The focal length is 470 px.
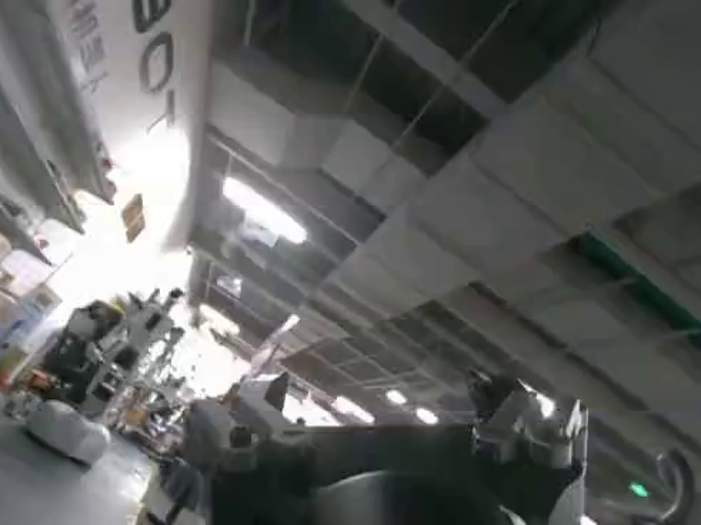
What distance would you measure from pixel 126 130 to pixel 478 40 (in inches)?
122.16

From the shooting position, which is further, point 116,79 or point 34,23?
point 116,79

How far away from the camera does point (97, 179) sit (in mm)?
3717

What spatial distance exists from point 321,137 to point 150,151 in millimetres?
1912

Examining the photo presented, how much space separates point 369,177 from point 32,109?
12.445 ft

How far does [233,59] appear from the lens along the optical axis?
16.381 feet

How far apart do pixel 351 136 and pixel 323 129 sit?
338mm

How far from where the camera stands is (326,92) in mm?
5273

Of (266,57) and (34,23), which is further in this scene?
(266,57)

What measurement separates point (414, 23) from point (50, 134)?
8.961 feet

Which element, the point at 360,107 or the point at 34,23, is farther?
the point at 360,107

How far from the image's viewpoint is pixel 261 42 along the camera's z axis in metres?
5.166

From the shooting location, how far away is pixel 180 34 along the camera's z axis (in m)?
3.986

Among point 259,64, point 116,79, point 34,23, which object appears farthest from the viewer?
point 259,64

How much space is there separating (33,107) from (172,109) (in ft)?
7.003

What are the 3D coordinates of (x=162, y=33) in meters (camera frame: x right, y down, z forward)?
(-1.463, -1.776, 3.705)

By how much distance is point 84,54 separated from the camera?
3025mm

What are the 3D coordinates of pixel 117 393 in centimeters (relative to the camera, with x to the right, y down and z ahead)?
(-234.7, 131.6, 476.1)

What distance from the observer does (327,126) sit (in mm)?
5404

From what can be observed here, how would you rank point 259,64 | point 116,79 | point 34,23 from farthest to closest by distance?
point 259,64, point 116,79, point 34,23

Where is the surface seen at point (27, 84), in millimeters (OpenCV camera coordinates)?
(-1796, -988, 2659)

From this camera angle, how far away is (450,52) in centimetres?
365.5

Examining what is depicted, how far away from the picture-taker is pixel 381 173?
18.815 ft
